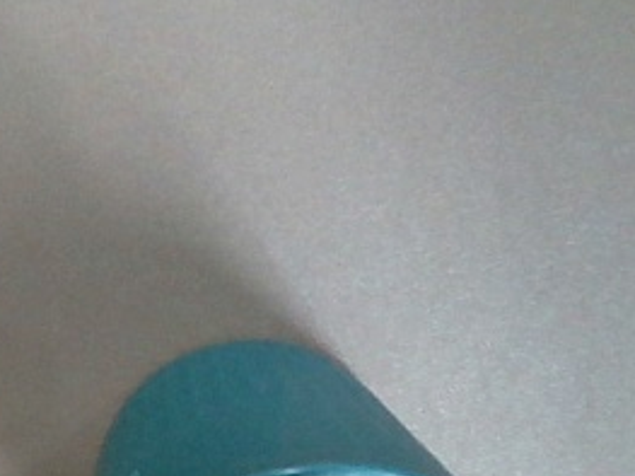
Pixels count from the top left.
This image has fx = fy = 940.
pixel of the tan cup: Not in this picture
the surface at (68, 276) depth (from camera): 218 mm
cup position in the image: (264, 448)
